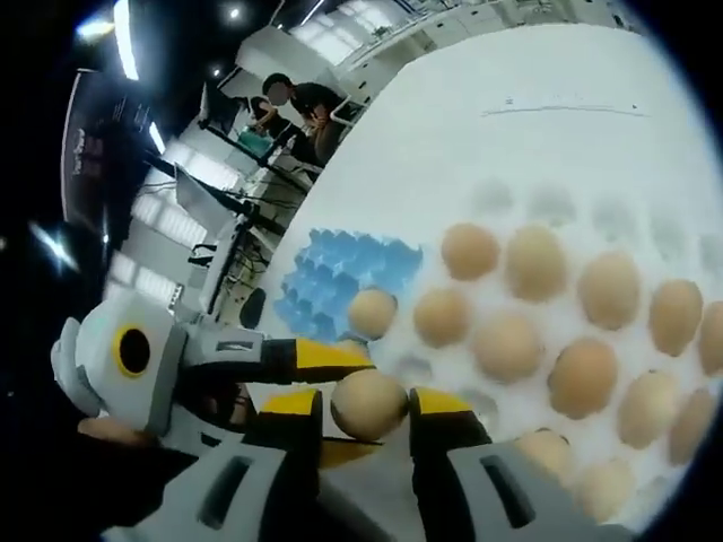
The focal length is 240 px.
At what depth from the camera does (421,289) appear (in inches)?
7.14

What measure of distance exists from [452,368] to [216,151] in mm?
4584

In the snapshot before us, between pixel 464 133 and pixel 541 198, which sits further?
pixel 464 133

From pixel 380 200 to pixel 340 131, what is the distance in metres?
1.689

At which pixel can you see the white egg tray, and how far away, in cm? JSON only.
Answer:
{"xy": [542, 209], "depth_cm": 13.3}

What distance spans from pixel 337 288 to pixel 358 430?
0.570 feet

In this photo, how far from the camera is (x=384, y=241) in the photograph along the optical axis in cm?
23.6

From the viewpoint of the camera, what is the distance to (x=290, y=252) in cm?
49.5

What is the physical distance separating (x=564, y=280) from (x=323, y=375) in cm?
15.5

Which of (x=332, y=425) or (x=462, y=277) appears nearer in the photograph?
(x=462, y=277)

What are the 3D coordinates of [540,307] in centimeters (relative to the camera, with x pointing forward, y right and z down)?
(11.3, 10.4, 1.7)

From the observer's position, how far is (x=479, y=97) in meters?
0.277

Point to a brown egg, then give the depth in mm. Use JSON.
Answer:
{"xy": [367, 404], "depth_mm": 110}

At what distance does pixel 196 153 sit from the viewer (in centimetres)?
294.6

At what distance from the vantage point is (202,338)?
5.11 inches

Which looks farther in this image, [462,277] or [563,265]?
[462,277]

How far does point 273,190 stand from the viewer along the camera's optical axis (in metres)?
1.854

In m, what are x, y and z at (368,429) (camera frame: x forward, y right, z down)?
(0.106, 0.002, 0.079)

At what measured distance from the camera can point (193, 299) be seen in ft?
9.857
